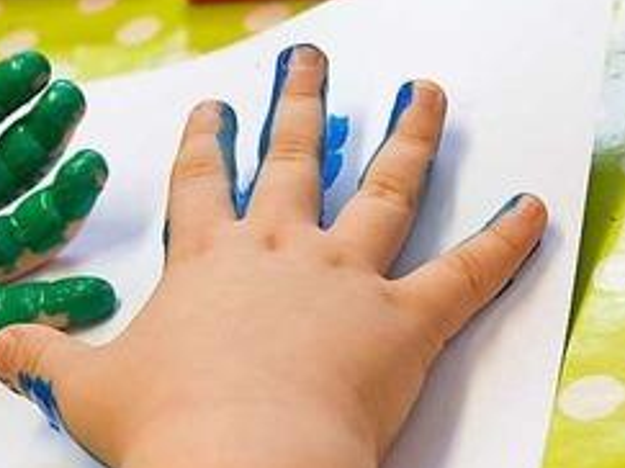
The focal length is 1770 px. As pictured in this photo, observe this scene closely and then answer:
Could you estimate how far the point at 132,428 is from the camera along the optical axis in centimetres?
51

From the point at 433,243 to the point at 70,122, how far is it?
15cm

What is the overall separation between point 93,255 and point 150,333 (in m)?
0.13

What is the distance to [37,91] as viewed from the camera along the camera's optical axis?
2.10ft

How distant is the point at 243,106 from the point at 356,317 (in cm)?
18

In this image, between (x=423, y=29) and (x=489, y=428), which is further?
(x=423, y=29)

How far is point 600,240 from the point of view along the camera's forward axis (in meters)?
0.58

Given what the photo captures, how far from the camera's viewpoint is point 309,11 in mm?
728

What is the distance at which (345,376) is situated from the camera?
506mm

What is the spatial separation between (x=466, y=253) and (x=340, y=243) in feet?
0.13

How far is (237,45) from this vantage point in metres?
0.73

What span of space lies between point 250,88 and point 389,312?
189 millimetres

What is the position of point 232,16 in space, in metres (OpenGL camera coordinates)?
(-0.03, 0.09, -0.76)

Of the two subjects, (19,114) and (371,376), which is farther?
(19,114)

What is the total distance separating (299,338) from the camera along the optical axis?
20.1 inches

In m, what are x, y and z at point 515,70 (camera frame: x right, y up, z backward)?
(0.07, 0.06, -0.65)

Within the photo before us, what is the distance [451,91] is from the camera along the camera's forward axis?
653mm

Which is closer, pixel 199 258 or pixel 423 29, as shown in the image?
pixel 199 258

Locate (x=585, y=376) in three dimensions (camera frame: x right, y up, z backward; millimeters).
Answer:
(81, -43, -534)

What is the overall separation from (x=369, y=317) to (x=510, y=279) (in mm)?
63

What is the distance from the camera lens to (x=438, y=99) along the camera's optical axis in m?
0.62
